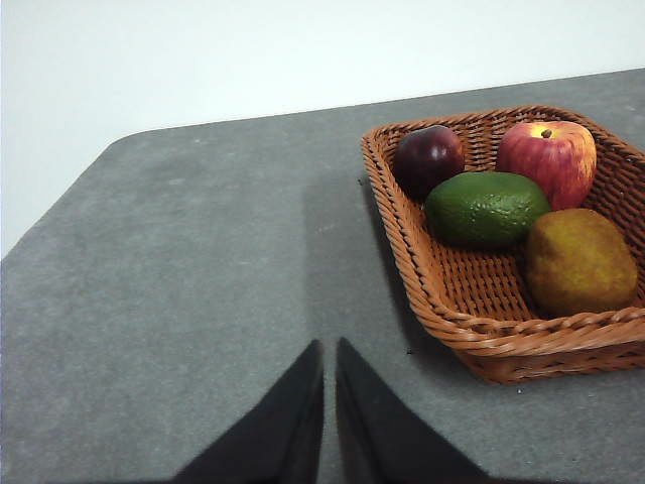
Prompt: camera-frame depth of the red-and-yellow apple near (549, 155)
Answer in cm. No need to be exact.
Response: The depth is 33 cm.

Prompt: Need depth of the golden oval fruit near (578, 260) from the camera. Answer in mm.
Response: The depth is 259 mm.

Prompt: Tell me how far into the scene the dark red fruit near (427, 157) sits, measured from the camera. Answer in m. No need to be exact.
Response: That's 0.38 m.

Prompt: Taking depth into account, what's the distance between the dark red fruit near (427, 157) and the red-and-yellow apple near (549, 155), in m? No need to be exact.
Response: I'd say 0.09 m.

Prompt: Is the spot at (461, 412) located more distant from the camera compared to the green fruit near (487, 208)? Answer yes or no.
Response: No.

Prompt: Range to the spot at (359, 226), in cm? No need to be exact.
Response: Around 40 cm.

